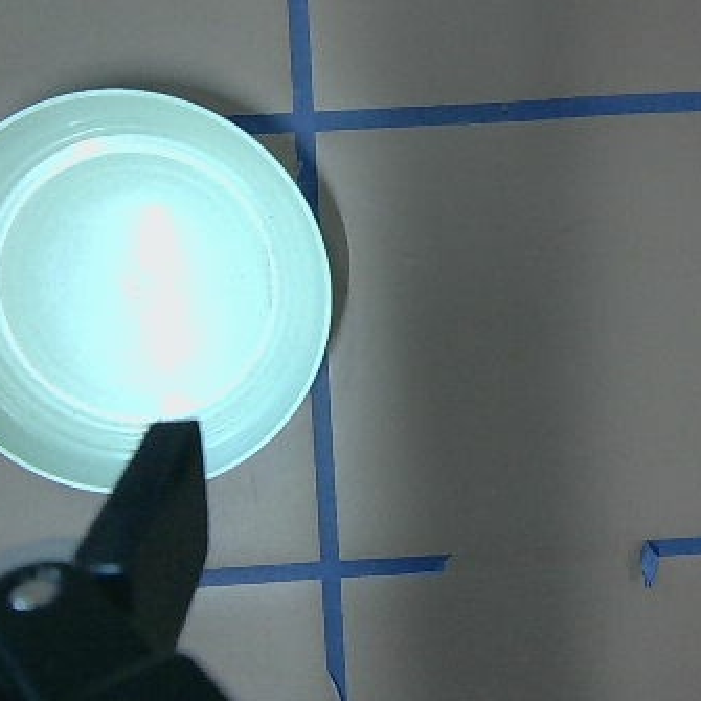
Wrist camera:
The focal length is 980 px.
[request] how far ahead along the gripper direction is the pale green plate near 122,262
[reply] Approx. 315 millimeters.
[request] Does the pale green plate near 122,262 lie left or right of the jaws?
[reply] Left.
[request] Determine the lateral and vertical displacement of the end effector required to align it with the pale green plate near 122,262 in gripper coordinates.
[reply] 167 millimeters left; 53 millimeters down.
